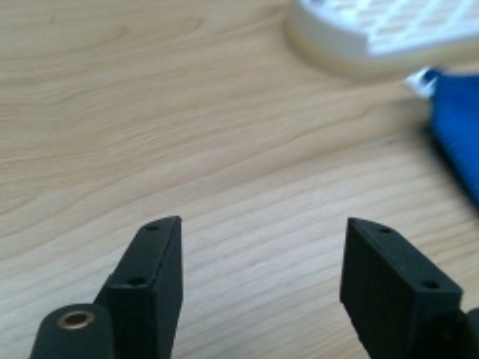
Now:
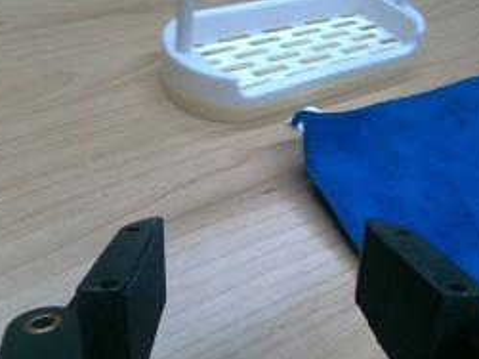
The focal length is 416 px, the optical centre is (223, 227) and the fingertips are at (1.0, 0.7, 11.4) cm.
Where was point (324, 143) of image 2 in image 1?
[448, 102]
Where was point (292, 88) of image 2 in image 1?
[414, 49]
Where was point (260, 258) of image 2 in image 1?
[386, 201]
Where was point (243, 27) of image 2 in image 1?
out of view
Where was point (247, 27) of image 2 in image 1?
out of view
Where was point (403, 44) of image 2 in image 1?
out of view
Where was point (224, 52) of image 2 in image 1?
[350, 8]
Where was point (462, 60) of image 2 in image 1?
out of view
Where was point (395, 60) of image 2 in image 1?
out of view
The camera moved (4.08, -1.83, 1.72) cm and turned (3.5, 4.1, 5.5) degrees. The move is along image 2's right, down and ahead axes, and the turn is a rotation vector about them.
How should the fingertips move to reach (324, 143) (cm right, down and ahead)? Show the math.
In image 1: (448, 102)
Lens distortion: small
With the camera's turn undone = (448, 102) rotated by (-3.5, -4.1, -5.5) degrees = (396, 114)
Disparity in x = 396 - 324 = 72 px
Pixels from centre = 396 - 223 = 173 px
Depth = (focal length * move right - pixels from centre * move ahead) / disparity = (416 * 4.08 - 173 * 1.72) / 72 = (1697.28 - 297.56) / 72 = 1399.72 / 72 = 19.4 cm
Right of the camera = (x - centre x) * depth / focal length = (324 - 223) * 19.4 / 416 = 4.7 cm
Down from the camera = (y - centre y) * depth / focal length = (143 - 227) * 19.4 / 416 = -3.9 cm
Offset = (right, down, depth) - fingertips = (4.7, -3.9, 19.4) - (1.0, 0.7, 11.4) = (3.7, -4.6, 8.0) cm
Between the fingers? no
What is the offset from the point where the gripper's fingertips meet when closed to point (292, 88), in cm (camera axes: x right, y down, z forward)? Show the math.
In image 1: (414, 49)
Lens distortion: small
With the camera's turn undone = (414, 49) rotated by (-3.5, -4.1, -5.5) degrees = (359, 68)
Disparity in x = 359 - 292 = 67 px
Pixels from centre = 359 - 223 = 136 px
Depth = (focal length * move right - pixels from centre * move ahead) / disparity = (416 * 4.08 - 136 * 1.72) / 67 = (1697.28 - 233.92) / 67 = 1463.36 / 67 = 21.8 cm
Right of the camera = (x - centre x) * depth / focal length = (292 - 223) * 21.8 / 416 = 3.6 cm
Down from the camera = (y - centre y) * depth / focal length = (88 - 227) * 21.8 / 416 = -7.3 cm
Offset = (right, down, depth) - fingertips = (3.6, -7.3, 21.8) - (1.0, 0.7, 11.4) = (2.6, -8.0, 10.4) cm
Between the fingers? no
